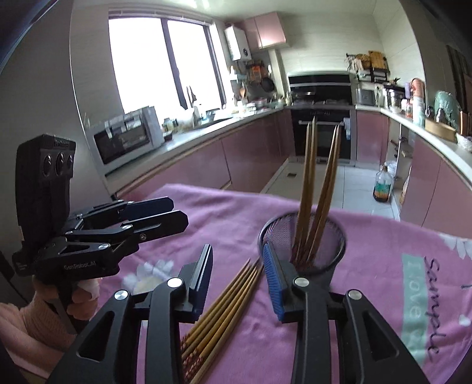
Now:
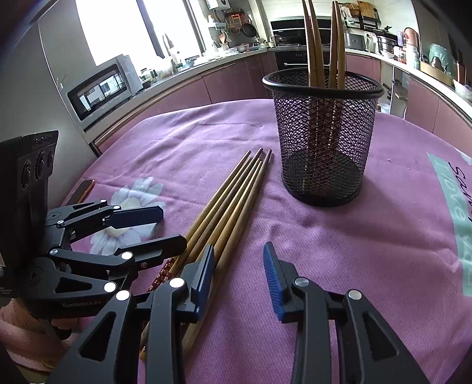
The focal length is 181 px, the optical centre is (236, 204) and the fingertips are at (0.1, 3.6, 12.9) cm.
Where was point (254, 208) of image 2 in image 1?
[244, 311]
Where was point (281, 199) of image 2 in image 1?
[264, 305]
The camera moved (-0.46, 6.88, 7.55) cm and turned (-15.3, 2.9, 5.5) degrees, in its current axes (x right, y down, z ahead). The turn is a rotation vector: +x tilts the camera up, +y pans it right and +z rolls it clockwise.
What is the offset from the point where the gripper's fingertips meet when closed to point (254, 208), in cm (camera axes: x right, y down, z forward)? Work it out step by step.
Same point in image 1: (244, 311)
Lens distortion: too large to triangulate
Estimated depth ≈ 15.0 cm
Right of the camera = (x - centre x) × depth / focal length = (254 - 236) × 15.0 / 181 = 1.5 cm
Down from the camera = (y - centre y) × depth / focal length = (208 - 204) × 15.0 / 181 = 0.3 cm
From the fingertips = (right, down, depth) - fingertips = (1.5, 0.3, 15.0) - (0.1, 3.6, 12.9) = (1.4, -3.3, 2.1) cm
Is that point where the fingertips would close? no
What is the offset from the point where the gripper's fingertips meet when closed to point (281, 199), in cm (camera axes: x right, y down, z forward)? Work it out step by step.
Same point in image 1: (264, 305)
Lens distortion: too large to triangulate
Estimated depth ≈ 14.9 cm
Right of the camera = (x - centre x) × depth / focal length = (281 - 236) × 14.9 / 181 = 3.7 cm
Down from the camera = (y - centre y) × depth / focal length = (199 - 204) × 14.9 / 181 = -0.4 cm
From the fingertips = (right, down, depth) - fingertips = (3.7, -0.4, 14.9) - (0.1, 3.6, 12.9) = (3.6, -4.0, 2.0) cm
Is that point where the fingertips would close? no
